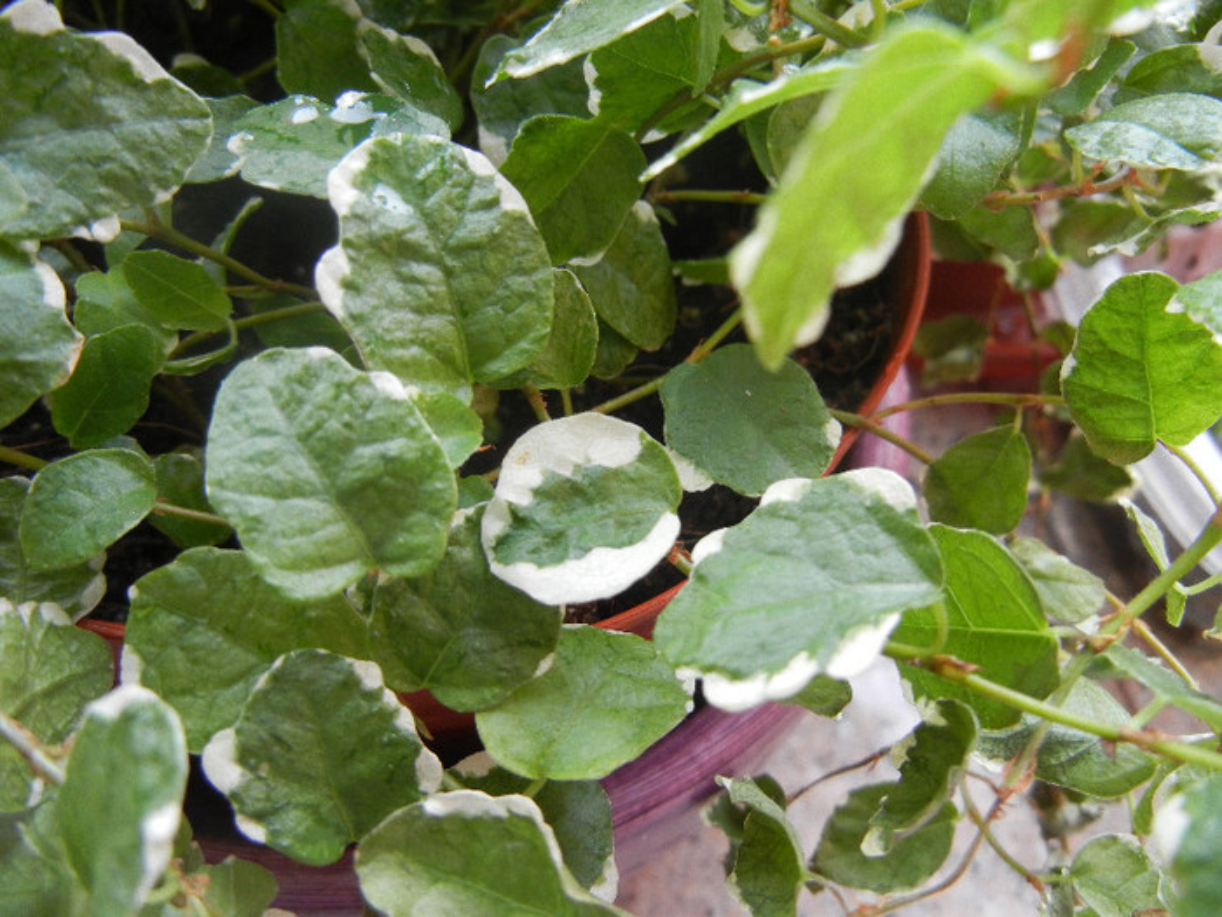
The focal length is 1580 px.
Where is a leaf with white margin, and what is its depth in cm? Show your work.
Position in the image: (849, 196)
Edges: (751, 336), (961, 35)
Size in the image = sqrt((961 - 751)^2 + (336 - 35)^2) = 367 px
Actual size: about 3.1 cm
Distance from the camera = focal length * actual size / size in the image = 1580 * 3.1 / 367 = 13.3 cm
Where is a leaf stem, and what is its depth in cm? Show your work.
Position in the image: (215, 257)
Edges: (119, 220), (316, 297)
Size in the image = sqrt((316 - 119)^2 + (297 - 220)^2) = 212 px
Actual size: about 3.1 cm
Distance from the camera = focal length * actual size / size in the image = 1580 * 3.1 / 212 = 23.1 cm
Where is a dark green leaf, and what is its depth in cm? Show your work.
Position in the image: (320, 757)
Edges: (224, 792), (412, 722)
Size in the image = sqrt((412 - 224)^2 + (792 - 722)^2) = 201 px
Actual size: about 2.5 cm
Distance from the camera = focal length * actual size / size in the image = 1580 * 2.5 / 201 = 19.7 cm
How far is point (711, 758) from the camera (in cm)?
25.9
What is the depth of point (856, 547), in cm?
18.6
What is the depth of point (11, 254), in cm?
20.1
